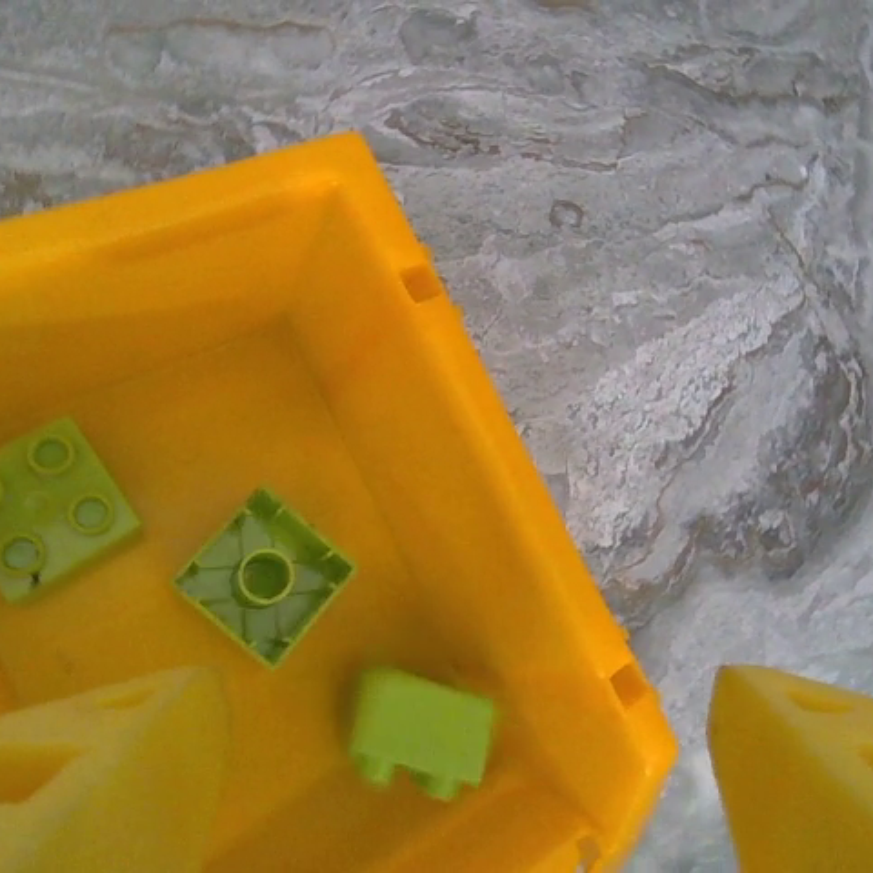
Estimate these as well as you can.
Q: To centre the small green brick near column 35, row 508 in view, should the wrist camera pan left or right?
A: left
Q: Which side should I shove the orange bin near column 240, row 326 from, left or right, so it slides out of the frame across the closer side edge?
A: right
